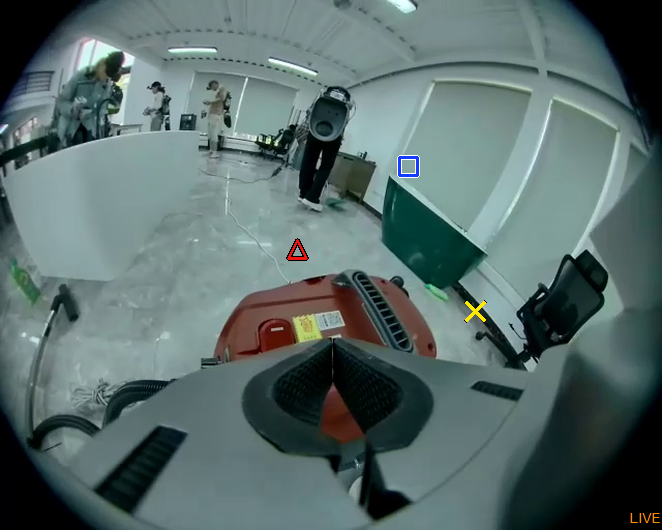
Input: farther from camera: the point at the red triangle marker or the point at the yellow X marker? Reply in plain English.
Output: The point at the yellow X marker, it's more distant.
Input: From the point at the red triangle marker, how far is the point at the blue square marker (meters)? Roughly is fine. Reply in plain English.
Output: I get 2.3 m.
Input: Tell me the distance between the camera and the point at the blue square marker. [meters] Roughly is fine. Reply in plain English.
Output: Close to 2.1 m.
